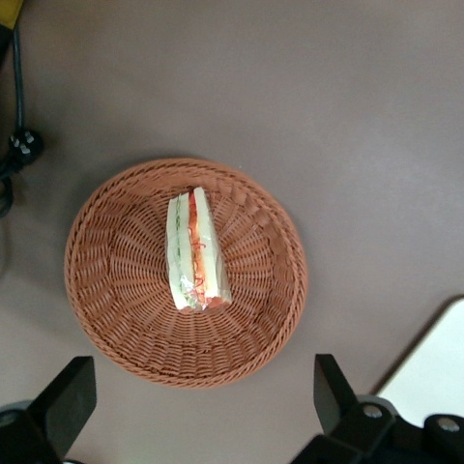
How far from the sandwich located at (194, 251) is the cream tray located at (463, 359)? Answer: 0.416 m
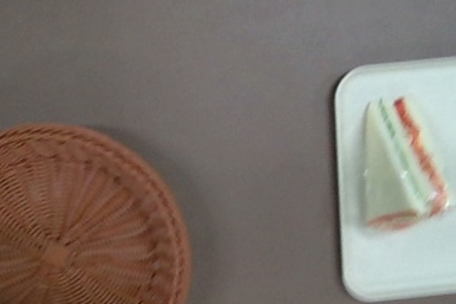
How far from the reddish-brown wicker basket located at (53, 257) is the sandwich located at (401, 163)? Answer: 0.406 m
